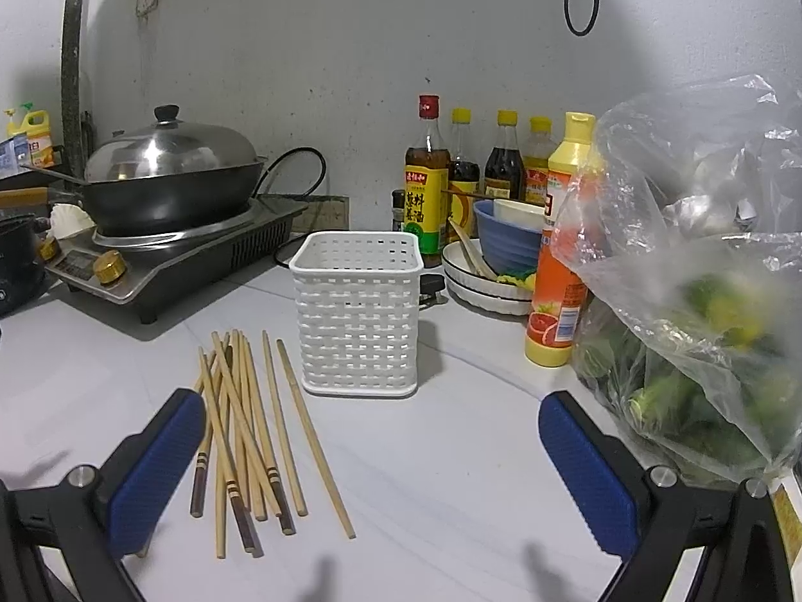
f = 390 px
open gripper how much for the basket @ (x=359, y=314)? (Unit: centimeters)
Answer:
9.3 cm
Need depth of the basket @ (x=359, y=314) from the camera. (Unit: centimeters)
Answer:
29.7 cm
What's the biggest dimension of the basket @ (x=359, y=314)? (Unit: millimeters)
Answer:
155 mm
